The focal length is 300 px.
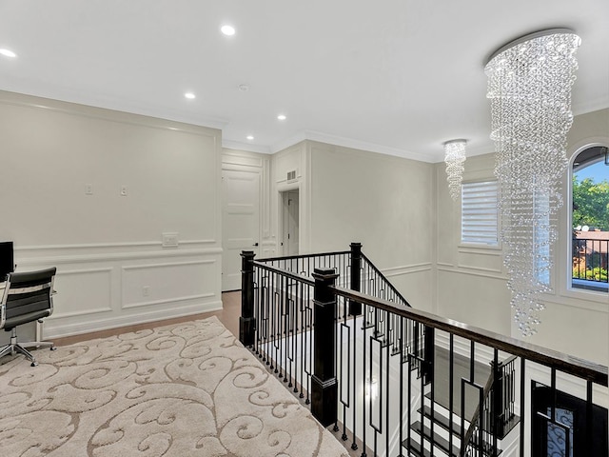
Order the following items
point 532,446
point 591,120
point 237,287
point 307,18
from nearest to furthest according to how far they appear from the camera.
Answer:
point 532,446 < point 307,18 < point 591,120 < point 237,287

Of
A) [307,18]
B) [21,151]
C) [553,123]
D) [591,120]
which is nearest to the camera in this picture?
[307,18]

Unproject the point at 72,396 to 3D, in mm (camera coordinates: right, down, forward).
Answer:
(-1822, 1321, 2338)

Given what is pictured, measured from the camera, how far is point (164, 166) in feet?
13.6

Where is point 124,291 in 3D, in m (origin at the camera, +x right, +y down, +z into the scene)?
(-2.36, 0.83, 3.89)

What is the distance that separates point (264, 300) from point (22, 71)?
11.4 ft

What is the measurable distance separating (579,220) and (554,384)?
4464 mm

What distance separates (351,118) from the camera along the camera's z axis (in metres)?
4.38

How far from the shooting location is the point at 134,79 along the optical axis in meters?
3.22

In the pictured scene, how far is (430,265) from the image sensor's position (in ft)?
22.4

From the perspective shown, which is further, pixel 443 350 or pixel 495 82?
pixel 443 350

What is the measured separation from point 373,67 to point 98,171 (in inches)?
137

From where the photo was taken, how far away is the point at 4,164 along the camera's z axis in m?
3.25

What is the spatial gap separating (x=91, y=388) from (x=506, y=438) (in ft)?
17.7

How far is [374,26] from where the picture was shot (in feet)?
7.77

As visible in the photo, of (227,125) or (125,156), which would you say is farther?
(227,125)

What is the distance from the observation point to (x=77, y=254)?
3.62m

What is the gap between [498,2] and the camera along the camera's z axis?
2105 mm

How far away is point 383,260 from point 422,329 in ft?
5.56

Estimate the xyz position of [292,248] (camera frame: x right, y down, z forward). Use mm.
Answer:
(-250, 429, 6238)

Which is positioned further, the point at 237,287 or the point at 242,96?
the point at 237,287

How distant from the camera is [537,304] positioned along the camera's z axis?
3.25 m

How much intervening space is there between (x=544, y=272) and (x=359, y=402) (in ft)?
9.27
